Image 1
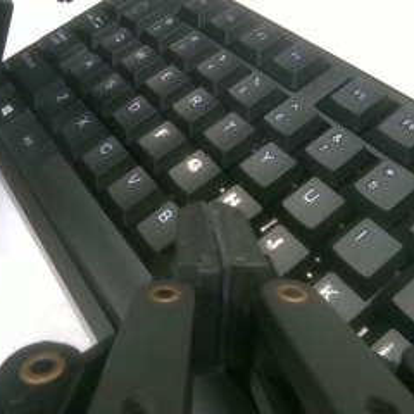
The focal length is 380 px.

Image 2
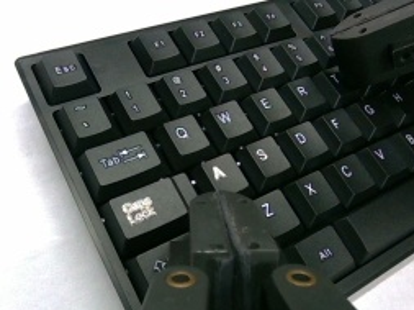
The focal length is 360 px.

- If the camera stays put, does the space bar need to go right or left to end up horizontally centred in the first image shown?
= right
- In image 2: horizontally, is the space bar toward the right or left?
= right
